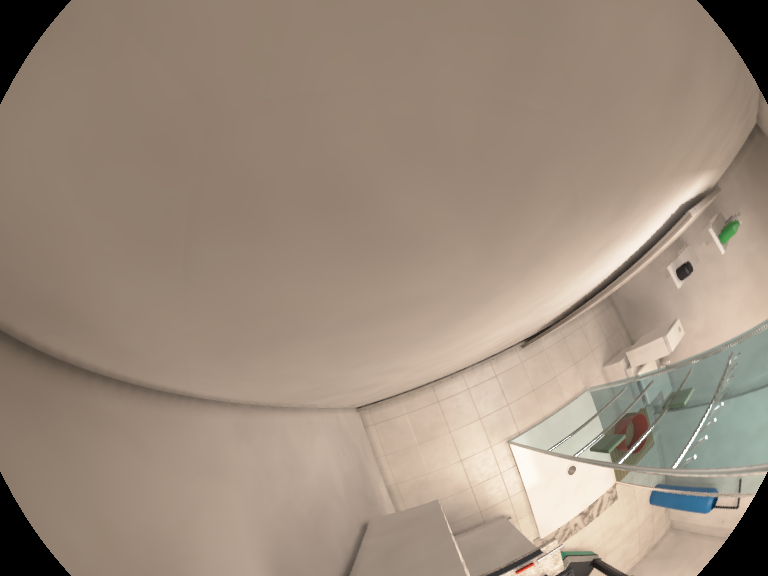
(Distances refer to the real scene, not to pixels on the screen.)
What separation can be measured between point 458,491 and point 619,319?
269.0 cm

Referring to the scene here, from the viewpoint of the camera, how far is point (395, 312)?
1.049ft

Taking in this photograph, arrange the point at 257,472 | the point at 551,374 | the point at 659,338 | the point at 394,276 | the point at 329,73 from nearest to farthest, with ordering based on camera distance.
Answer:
the point at 329,73
the point at 394,276
the point at 257,472
the point at 659,338
the point at 551,374

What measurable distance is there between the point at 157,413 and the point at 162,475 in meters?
0.109

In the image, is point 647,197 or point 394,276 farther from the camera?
point 647,197

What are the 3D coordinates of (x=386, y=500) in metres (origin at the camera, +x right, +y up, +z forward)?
(0.020, -1.707, 1.565)

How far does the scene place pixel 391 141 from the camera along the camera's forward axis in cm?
11.4

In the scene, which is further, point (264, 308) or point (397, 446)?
point (397, 446)

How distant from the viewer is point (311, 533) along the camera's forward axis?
0.503 metres

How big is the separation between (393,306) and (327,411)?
1.209 metres

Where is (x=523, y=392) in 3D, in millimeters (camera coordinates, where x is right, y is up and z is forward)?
(1317, -987, 2036)

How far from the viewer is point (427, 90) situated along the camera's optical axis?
9.2 centimetres

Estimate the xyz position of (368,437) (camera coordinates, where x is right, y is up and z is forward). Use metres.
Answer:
(-0.137, -1.320, 1.999)

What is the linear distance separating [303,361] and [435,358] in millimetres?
564

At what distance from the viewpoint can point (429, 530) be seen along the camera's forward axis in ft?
2.292

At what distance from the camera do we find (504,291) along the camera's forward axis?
41.9 cm

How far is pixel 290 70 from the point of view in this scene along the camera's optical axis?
0.222ft

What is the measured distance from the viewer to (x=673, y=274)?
37.51 inches

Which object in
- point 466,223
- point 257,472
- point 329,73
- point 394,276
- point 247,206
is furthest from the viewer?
point 257,472

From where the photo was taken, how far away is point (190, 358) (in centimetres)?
24.2

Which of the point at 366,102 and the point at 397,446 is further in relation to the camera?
the point at 397,446

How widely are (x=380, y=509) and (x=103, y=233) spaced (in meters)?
1.969
